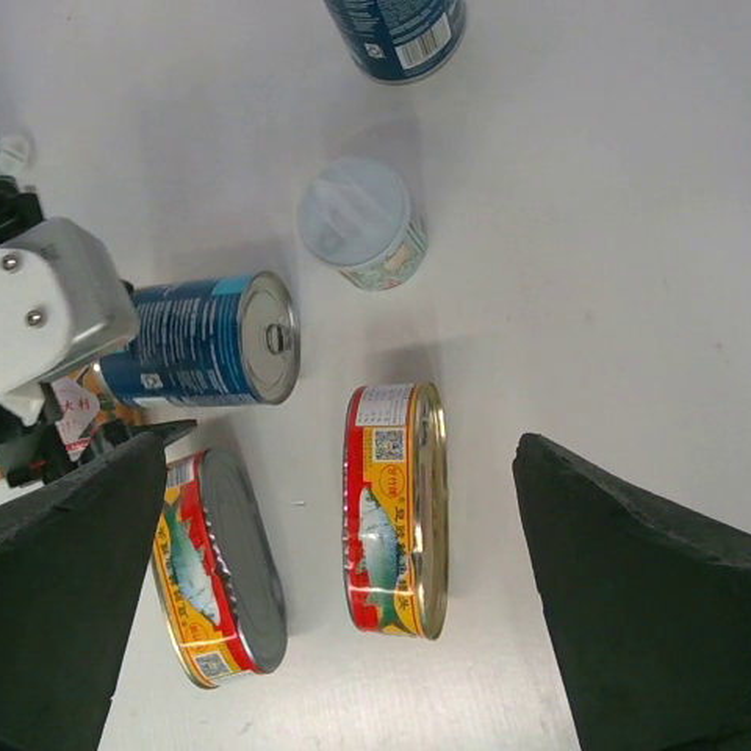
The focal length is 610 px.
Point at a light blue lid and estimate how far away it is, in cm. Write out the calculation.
Pixel: (352, 215)
Endpoints: (313, 254), (395, 172)
Span in pixels = sqrt((395 - 313)**2 + (254 - 172)**2) = 116 px
Real span ~ 6.6 cm
Distance = focal length * real span / span in pixels = 610 * 6.6 / 116 = 34.7 cm
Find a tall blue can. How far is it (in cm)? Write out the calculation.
Pixel: (401, 39)
Endpoints: (346, 41), (459, 41)
Span in pixels = 459 - 346 = 113 px
Real span ~ 7.6 cm
Distance = focal length * real span / span in pixels = 610 * 7.6 / 113 = 41.0 cm
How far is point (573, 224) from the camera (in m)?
0.381
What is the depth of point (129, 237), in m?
0.491
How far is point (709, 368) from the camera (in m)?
0.347
